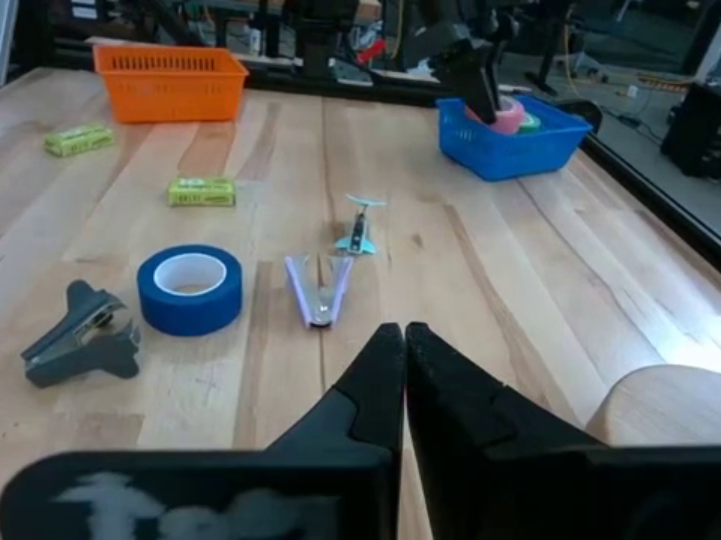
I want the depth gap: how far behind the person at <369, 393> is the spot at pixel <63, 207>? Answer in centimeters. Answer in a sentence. There isn't a person in this view.
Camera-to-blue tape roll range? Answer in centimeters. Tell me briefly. 29.5 cm from the camera.
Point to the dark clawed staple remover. <80, 338>
